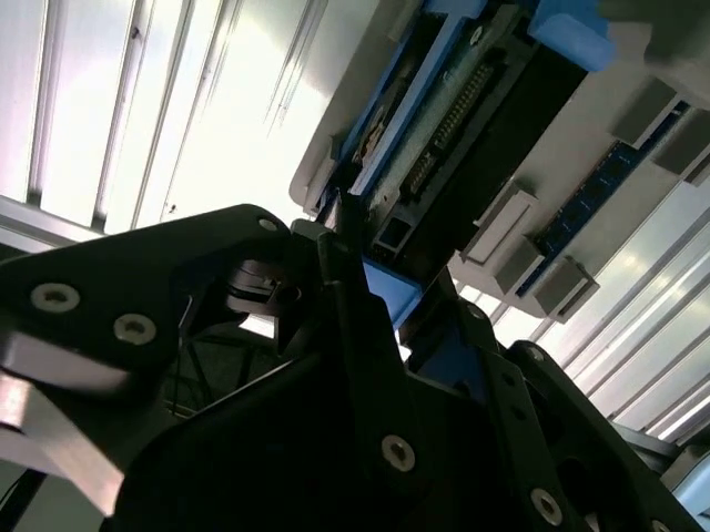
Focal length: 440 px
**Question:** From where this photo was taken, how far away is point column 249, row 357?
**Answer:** About 1354 mm from the camera.

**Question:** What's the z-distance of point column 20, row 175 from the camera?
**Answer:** 271 mm from the camera.

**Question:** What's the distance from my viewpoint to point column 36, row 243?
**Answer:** Approximately 291 mm.

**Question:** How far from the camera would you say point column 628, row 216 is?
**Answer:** Roughly 282 mm.

